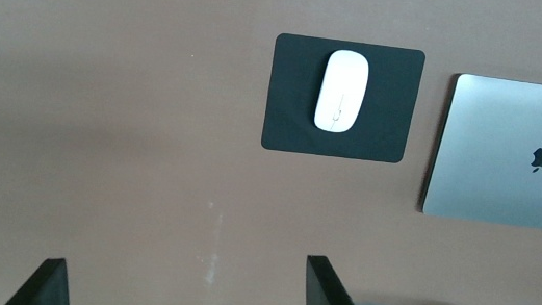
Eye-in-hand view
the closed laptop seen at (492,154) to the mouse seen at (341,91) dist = 0.25 m
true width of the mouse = 0.06 m
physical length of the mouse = 0.11 m
